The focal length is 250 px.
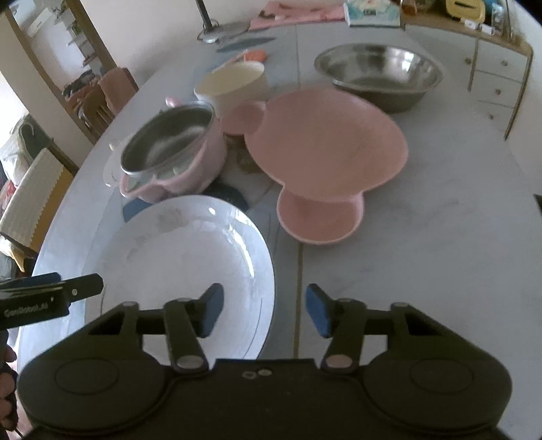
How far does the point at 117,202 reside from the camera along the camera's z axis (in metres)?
0.33

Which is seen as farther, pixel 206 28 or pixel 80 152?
pixel 80 152

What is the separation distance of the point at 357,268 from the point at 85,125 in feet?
8.31

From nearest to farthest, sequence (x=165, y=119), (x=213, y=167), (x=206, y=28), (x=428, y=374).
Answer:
(x=428, y=374) < (x=213, y=167) < (x=165, y=119) < (x=206, y=28)

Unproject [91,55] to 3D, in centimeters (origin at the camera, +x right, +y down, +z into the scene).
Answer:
(-212.0, -213.3, 191.8)

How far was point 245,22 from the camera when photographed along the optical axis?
0.70m

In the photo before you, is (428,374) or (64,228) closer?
(428,374)

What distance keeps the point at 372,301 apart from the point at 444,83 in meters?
0.42

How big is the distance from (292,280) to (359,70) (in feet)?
1.21

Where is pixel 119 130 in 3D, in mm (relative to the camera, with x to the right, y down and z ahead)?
(-337, -230, 475)

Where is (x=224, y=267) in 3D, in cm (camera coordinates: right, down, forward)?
(-3.2, 2.9, 19.2)

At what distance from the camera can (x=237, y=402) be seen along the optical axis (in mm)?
43

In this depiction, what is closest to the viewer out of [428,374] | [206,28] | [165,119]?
[428,374]

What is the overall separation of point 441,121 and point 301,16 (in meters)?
0.72

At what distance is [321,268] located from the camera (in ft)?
0.69

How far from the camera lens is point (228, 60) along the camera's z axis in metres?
0.53

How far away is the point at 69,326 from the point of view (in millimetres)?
240

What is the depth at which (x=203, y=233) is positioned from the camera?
21.3cm

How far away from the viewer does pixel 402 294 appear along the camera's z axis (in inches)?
7.09

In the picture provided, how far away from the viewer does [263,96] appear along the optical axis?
1.107 feet

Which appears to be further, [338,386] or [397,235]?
[397,235]

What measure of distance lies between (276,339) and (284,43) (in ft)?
2.16

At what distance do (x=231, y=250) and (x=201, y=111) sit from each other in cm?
19.3
